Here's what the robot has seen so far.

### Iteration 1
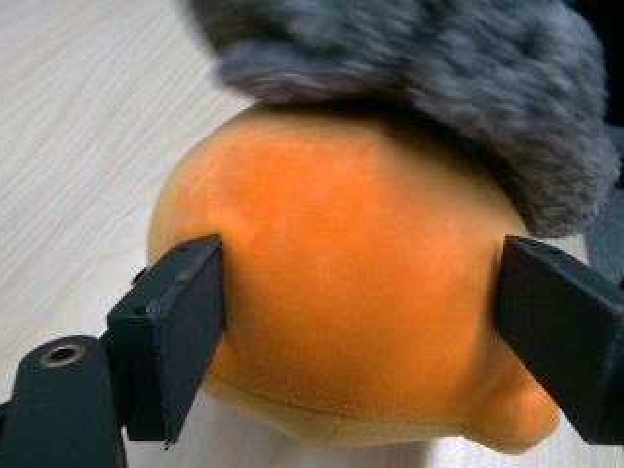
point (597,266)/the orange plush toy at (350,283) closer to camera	The orange plush toy at (350,283)
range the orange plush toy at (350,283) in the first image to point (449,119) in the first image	4.5 cm
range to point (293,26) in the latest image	9.9 cm

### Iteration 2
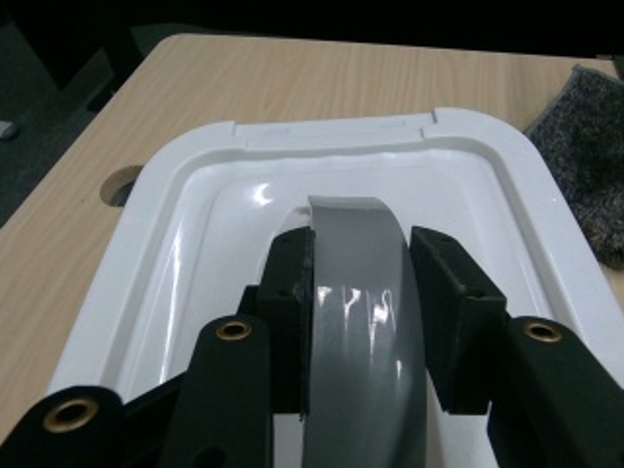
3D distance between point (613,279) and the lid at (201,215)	27.1 cm
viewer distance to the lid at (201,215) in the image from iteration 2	16.9 cm
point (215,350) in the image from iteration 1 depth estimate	8.8 cm
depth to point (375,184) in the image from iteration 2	16.9 cm
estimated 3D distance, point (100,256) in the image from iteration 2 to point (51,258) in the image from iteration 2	3.9 cm
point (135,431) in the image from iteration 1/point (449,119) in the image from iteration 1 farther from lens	Point (449,119) in the image from iteration 1
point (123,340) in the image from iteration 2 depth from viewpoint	13.5 cm
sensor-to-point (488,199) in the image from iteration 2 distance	15.9 cm
